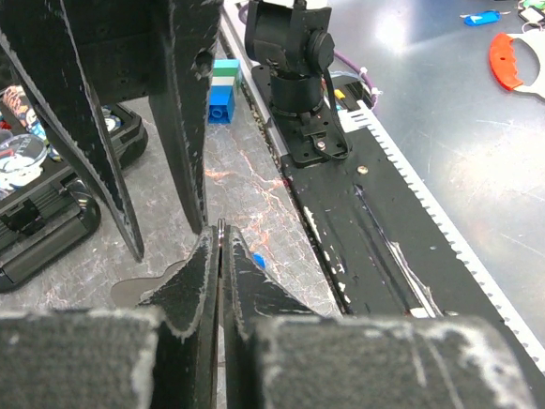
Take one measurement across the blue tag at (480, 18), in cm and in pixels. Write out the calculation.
Real span ~ 5.2 cm
Edges: (464, 22), (500, 15)
Span in pixels = sqrt((500 - 464)**2 + (22 - 15)**2) = 37 px
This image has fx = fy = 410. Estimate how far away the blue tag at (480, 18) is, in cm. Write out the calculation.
Distance from the camera = focal length * real span / span in pixels = 410 * 5.2 / 37 = 57.6 cm
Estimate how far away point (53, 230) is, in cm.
42.3
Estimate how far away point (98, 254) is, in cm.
42.7
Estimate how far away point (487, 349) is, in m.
0.032
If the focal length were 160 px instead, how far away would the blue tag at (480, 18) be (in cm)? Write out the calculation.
Distance from the camera = focal length * real span / span in pixels = 160 * 5.2 / 37 = 22.5 cm
